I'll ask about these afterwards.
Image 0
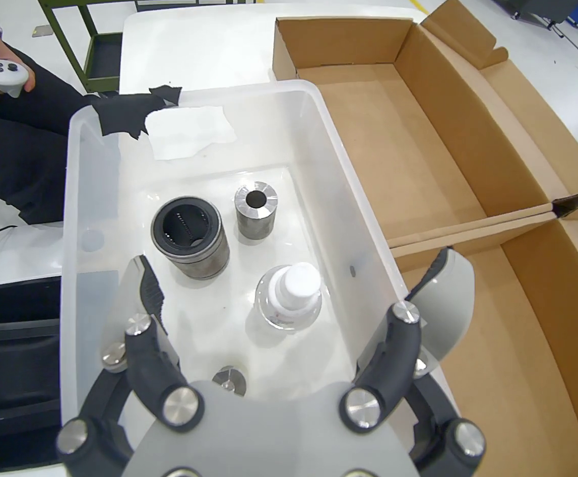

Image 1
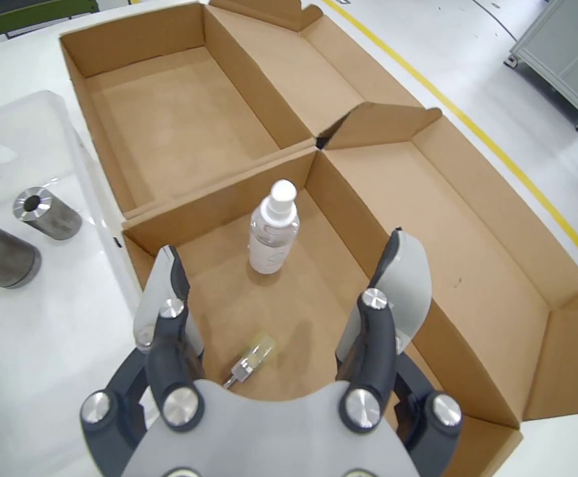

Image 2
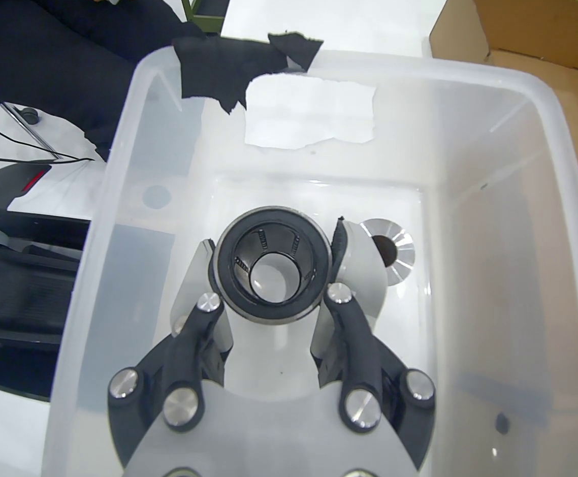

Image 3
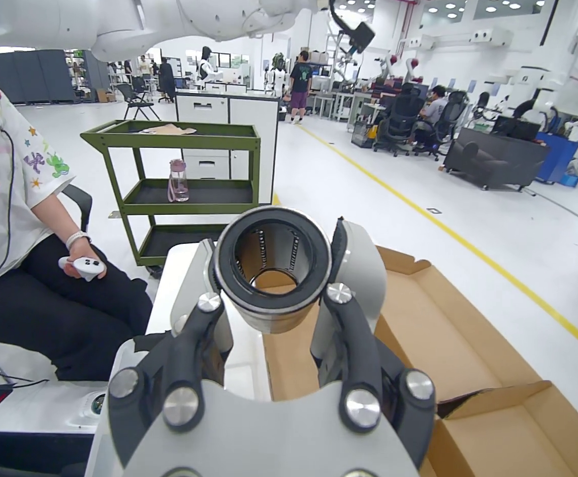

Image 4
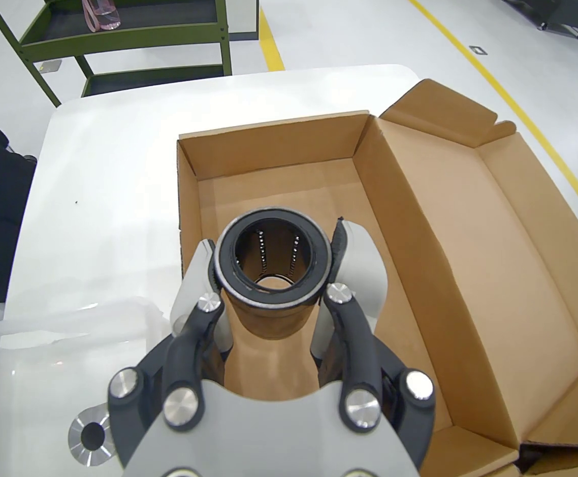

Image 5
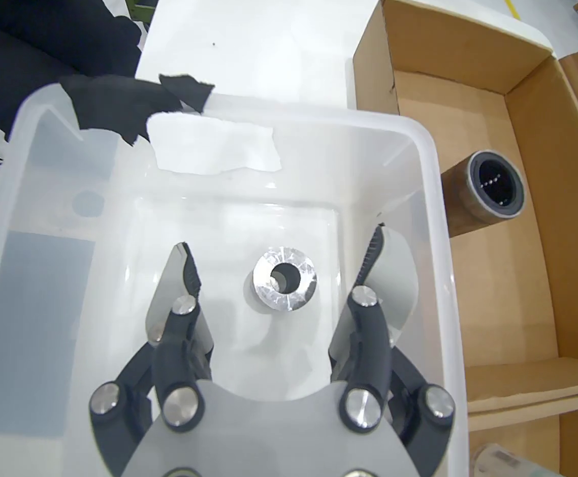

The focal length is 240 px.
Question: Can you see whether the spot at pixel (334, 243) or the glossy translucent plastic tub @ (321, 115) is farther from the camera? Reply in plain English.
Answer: Of the spot at pixel (334, 243) and the glossy translucent plastic tub @ (321, 115), the one with the larger depth is the spot at pixel (334, 243).

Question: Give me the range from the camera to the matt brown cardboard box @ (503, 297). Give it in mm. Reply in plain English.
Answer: The camera is separated from the matt brown cardboard box @ (503, 297) by 217 millimetres.

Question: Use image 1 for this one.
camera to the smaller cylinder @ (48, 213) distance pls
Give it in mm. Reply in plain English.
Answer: The smaller cylinder @ (48, 213) lies at roughly 218 millimetres from the camera.

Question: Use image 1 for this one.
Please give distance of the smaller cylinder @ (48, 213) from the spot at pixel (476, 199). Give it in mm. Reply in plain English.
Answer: The real-world distance between the smaller cylinder @ (48, 213) and the spot at pixel (476, 199) is approximately 512 millimetres.

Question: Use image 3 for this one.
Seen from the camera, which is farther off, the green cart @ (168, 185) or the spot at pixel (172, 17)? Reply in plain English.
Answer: In terms of distance to the camera, between the green cart @ (168, 185) and the spot at pixel (172, 17) the larger belongs to the green cart @ (168, 185).

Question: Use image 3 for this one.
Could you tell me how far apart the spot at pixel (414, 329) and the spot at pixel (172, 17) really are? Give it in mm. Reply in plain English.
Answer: A straight line from the spot at pixel (414, 329) to the spot at pixel (172, 17) would be 691 millimetres long.

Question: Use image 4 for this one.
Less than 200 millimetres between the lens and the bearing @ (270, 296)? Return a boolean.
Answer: True

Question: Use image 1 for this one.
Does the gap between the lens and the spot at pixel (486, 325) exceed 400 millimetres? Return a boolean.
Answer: False

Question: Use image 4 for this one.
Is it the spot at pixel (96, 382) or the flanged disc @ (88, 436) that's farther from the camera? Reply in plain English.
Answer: Comparing how far the spot at pixel (96, 382) and the flanged disc @ (88, 436) are from the camera, the farther is the spot at pixel (96, 382).

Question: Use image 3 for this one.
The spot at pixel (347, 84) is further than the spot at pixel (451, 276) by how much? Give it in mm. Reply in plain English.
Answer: The additional distance from the camera to the spot at pixel (347, 84), beyond the spot at pixel (451, 276), is 3641 millimetres.

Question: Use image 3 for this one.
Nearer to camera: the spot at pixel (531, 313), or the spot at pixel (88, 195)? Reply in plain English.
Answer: Of the spot at pixel (531, 313) and the spot at pixel (88, 195), the shallower in depth is the spot at pixel (88, 195).

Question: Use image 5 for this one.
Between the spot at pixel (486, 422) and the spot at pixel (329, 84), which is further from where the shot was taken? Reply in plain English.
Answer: Depth comparison of the spot at pixel (329, 84) and the spot at pixel (486, 422): the farther is the spot at pixel (329, 84).

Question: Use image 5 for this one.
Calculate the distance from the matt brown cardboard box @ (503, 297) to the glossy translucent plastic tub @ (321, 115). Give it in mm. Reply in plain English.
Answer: Going straight from the matt brown cardboard box @ (503, 297) to the glossy translucent plastic tub @ (321, 115) covers 238 millimetres.

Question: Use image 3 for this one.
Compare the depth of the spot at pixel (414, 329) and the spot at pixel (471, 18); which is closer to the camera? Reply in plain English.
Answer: In the comparison between the spot at pixel (414, 329) and the spot at pixel (471, 18), the closer to the camera is the spot at pixel (414, 329).

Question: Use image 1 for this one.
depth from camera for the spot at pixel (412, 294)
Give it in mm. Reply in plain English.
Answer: The depth of the spot at pixel (412, 294) is 90 millimetres.

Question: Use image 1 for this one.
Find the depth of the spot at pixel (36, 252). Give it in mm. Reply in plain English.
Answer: The spot at pixel (36, 252) sits 237 millimetres from the camera.

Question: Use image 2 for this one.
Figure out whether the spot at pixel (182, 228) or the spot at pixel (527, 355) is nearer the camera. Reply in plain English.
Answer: In the comparison between the spot at pixel (527, 355) and the spot at pixel (182, 228), the closer to the camera is the spot at pixel (527, 355).

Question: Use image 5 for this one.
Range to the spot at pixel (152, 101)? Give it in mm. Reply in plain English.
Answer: From where the picture was taken, the spot at pixel (152, 101) is about 107 millimetres away.

